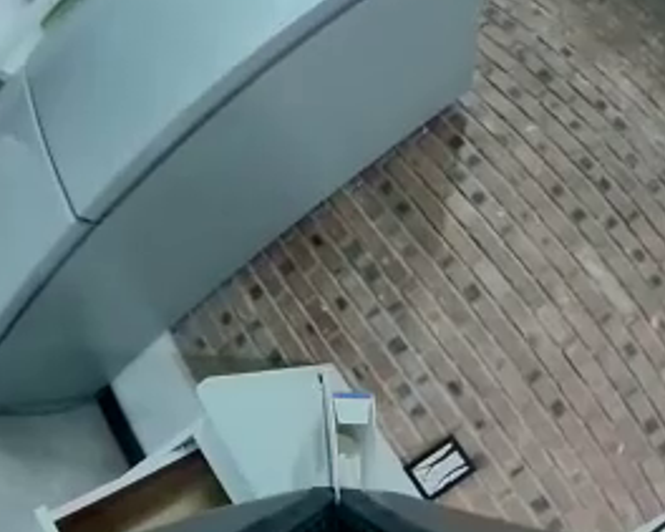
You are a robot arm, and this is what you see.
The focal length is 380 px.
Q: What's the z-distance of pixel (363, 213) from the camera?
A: Its depth is about 42 in.
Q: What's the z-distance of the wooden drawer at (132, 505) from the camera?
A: Its depth is about 19 in.
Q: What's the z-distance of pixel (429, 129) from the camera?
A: Its depth is about 42 in.
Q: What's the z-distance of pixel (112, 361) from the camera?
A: Its depth is about 39 in.
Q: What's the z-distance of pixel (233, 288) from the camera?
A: Its depth is about 44 in.
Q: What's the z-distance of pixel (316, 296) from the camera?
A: Its depth is about 41 in.
